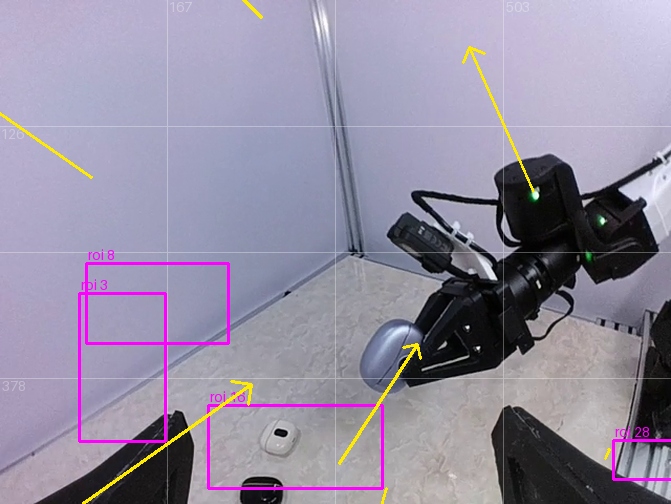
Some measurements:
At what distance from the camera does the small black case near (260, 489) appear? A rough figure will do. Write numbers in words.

thirty-eight centimetres

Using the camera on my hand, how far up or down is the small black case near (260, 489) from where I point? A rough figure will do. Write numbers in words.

down by thirty-three centimetres

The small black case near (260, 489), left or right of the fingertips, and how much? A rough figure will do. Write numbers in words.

left by nine centimetres

